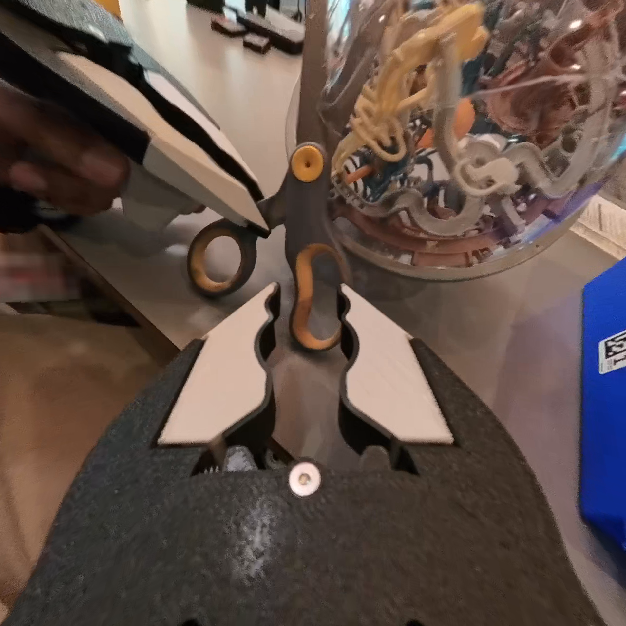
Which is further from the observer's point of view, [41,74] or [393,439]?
[41,74]

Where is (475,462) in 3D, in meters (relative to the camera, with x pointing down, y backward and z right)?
(0.033, -0.059, 0.036)

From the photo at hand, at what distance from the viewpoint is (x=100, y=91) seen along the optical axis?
10.4 centimetres

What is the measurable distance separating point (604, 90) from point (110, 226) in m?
0.278

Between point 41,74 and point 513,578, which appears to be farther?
point 41,74

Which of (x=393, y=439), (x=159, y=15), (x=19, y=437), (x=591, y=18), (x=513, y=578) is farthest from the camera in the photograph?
(x=159, y=15)

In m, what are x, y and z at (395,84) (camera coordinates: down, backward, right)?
(-0.091, -0.105, 0.033)

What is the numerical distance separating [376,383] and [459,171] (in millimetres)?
105

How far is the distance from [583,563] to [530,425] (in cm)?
7.3

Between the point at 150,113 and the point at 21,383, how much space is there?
22.1 cm

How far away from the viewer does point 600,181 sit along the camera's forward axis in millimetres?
121

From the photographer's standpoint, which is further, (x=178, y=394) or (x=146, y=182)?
(x=146, y=182)

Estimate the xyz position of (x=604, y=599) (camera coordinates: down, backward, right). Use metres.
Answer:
(0.154, -0.142, 0.157)

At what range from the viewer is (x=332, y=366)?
0.178 meters

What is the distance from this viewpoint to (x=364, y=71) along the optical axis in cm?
10.7

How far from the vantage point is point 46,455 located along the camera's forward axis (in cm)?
18.5

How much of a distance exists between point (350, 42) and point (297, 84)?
96 millimetres

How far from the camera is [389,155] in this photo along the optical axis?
0.122m

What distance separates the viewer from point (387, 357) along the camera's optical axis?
8.7 cm

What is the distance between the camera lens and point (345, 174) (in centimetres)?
13.9

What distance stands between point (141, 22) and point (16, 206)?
0.484 m

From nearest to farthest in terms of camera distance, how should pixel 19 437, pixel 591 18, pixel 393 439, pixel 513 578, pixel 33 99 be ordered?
pixel 513 578 → pixel 393 439 → pixel 591 18 → pixel 33 99 → pixel 19 437

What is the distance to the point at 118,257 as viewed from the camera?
183mm
